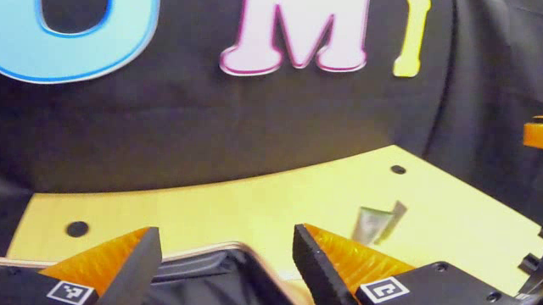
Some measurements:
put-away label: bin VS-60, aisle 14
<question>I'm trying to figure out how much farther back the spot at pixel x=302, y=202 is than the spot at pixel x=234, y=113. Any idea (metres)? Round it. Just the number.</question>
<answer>0.11</answer>
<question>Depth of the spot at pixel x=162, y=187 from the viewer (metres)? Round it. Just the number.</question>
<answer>0.57</answer>
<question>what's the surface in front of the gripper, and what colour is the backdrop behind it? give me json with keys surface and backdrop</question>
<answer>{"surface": "pale wooden desk", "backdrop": "black"}</answer>
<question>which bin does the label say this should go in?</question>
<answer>it should go in bin VS-60.</answer>
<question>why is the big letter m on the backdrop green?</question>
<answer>it's pink, not green</answer>
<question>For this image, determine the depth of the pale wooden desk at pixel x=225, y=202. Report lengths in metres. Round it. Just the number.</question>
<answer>0.59</answer>
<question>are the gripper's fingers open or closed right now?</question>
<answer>open</answer>
